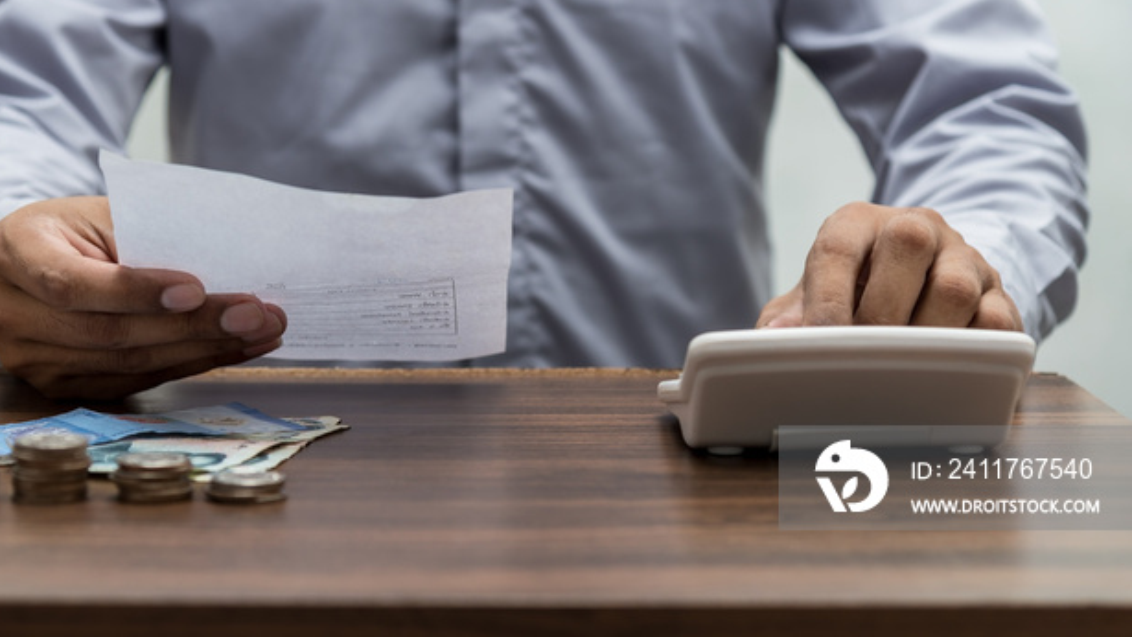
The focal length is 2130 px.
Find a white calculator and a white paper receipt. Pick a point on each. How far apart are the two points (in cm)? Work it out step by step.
White calculator: pixel (849, 385), depth: about 89.4 cm
White paper receipt: pixel (328, 256), depth: about 100.1 cm
Difference across the image: about 23.3 cm
Depth difference = 100.1 - 89.4 = 10.7 cm
Distance = sqrt(difference across the image^2 + depth difference^2) = sqrt(23.3^2 + 10.7^2) = 25.6 cm
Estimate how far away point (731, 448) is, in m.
0.911
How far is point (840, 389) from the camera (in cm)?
89.4
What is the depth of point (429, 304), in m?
1.018
